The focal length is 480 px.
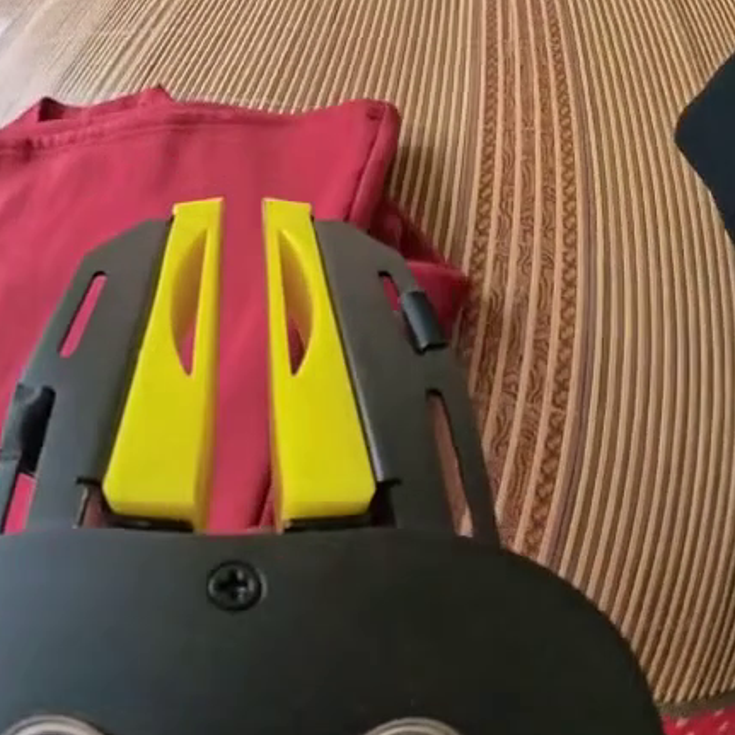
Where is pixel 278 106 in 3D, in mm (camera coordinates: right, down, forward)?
(-57, -179, 294)

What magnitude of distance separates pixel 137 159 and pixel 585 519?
1.071 ft

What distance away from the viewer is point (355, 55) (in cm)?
30.3

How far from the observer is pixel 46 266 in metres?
0.245

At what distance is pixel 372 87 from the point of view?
29.3cm

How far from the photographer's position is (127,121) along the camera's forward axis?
26.0 cm

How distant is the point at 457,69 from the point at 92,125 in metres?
0.269

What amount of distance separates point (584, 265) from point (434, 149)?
11.5cm

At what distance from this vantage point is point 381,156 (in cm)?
23.2

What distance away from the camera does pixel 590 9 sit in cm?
30.3

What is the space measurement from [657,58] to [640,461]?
281mm

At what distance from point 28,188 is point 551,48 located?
402 millimetres

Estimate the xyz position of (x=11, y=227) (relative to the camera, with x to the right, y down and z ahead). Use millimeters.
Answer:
(-239, -82, 252)

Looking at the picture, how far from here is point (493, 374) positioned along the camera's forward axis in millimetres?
248

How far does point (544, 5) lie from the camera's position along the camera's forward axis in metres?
0.306

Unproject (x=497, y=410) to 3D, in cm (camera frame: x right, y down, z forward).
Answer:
(6.4, 2.3, 24.4)

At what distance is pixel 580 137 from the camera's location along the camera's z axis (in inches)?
10.90

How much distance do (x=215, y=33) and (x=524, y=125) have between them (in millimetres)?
268
